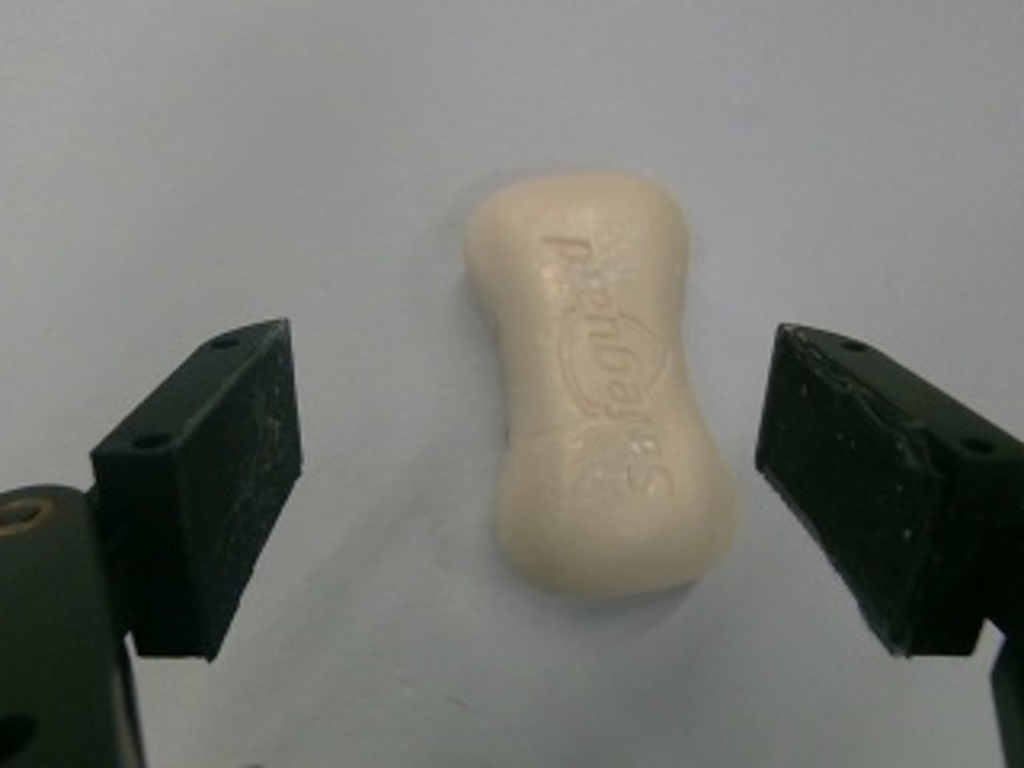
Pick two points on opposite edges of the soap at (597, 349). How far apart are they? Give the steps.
Real size: about 9.1 cm
Endpoints: (578, 173), (625, 592)
Size in the image = sqrt((625 - 578)^2 + (592 - 173)^2) = 422 px
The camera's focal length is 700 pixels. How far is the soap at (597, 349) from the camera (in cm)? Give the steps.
Depth = focal length * real size / size in the image = 700 * 9.1 / 422 = 15.1 cm
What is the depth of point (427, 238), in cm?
18.1
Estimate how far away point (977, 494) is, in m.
0.071
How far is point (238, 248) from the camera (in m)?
0.179
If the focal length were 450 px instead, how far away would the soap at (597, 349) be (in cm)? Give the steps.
Depth = focal length * real size / size in the image = 450 * 9.1 / 422 = 9.7 cm
